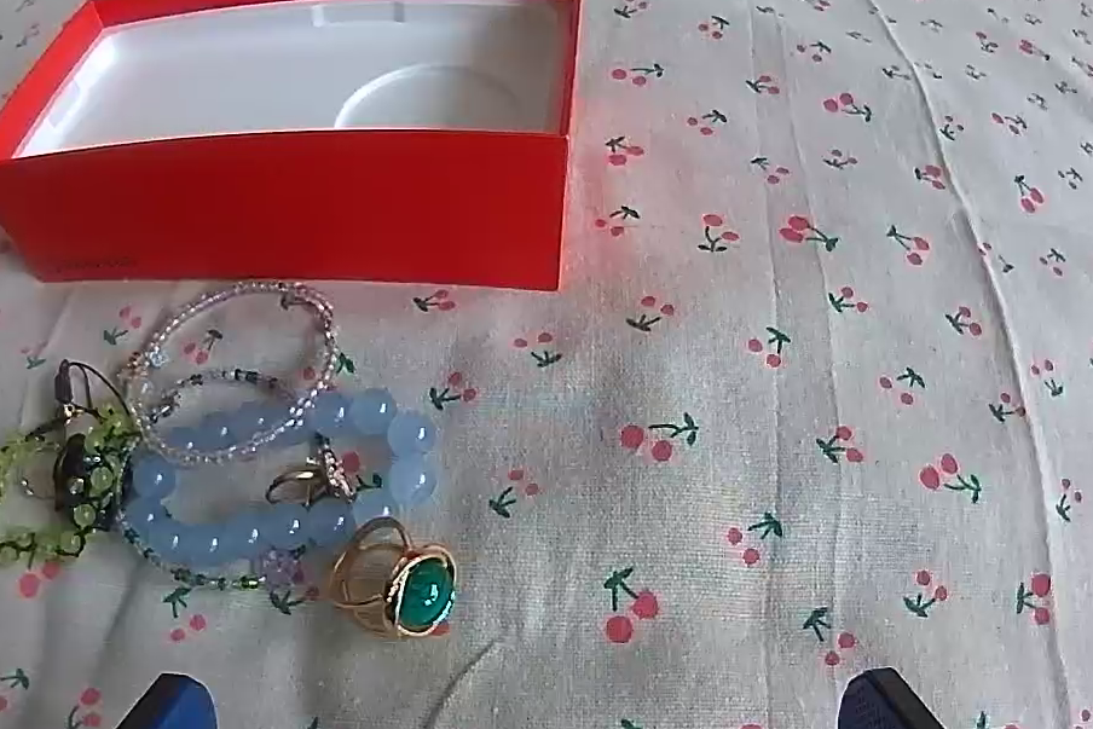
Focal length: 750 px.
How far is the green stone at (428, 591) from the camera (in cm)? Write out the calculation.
Real size ≈ 1.7 cm
Edges: (416, 632), (438, 559)
Apparent size = √((438 - 416)² + (632 - 559)²) = 76 px
Distance from the camera = focal length · real size / apparent size = 750 · 1.7 / 76 = 16.8 cm
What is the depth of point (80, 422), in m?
0.185
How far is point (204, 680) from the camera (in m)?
0.158
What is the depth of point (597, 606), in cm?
16.8
